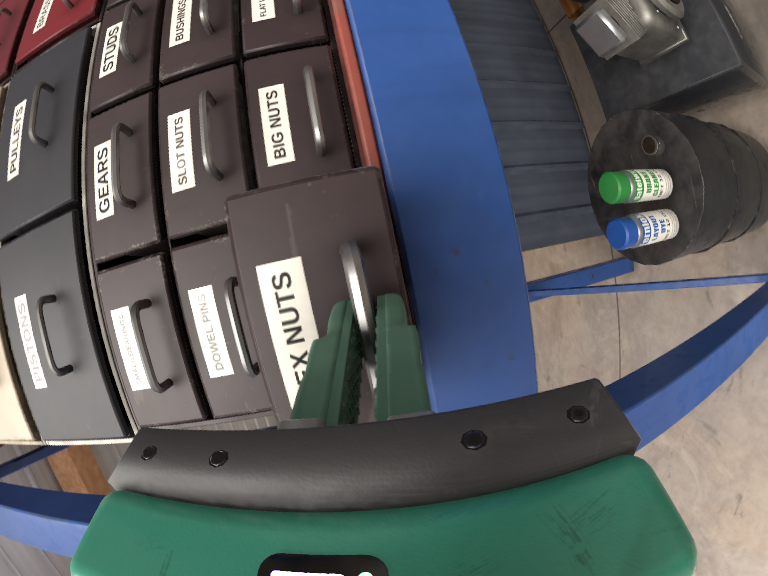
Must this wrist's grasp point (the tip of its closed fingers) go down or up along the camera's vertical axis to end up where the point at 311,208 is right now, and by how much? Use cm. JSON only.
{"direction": "up", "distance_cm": 5.0}

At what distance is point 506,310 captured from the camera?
26.5cm

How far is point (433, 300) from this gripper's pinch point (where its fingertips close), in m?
0.11

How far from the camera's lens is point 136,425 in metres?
0.25

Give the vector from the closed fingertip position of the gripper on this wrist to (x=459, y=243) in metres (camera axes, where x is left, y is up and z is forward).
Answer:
(-0.064, 0.047, 0.104)

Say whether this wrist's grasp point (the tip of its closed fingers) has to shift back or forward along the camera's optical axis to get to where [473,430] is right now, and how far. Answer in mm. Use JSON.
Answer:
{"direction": "back", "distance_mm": 95}

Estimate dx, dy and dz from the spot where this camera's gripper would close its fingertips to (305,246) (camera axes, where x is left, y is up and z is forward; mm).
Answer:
(30, 32, 3)

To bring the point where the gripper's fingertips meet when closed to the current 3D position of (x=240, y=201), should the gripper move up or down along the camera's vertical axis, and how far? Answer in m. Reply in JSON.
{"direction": "up", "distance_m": 0.054}

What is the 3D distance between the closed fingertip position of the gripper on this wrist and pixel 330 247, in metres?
0.04

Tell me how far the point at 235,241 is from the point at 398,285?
81 mm

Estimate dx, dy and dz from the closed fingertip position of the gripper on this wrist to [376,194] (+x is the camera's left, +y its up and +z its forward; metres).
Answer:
(-0.002, 0.057, 0.006)

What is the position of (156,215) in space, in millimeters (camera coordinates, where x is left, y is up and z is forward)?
(191, 61, 238)

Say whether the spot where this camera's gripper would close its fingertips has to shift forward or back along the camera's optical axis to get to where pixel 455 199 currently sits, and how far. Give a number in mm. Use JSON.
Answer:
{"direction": "forward", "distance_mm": 102}

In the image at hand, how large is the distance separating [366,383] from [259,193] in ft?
0.35

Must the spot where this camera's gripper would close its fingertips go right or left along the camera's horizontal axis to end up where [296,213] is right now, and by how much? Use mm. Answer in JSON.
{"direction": "left", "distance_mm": 35}

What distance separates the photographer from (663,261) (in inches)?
23.72

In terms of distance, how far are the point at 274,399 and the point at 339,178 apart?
4.41 inches

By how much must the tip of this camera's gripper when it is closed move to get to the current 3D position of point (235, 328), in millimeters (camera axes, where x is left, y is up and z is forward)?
(99, -16, 72)

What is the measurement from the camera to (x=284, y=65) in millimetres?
244

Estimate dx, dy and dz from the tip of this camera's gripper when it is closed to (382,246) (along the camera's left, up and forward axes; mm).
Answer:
(-5, 32, 8)
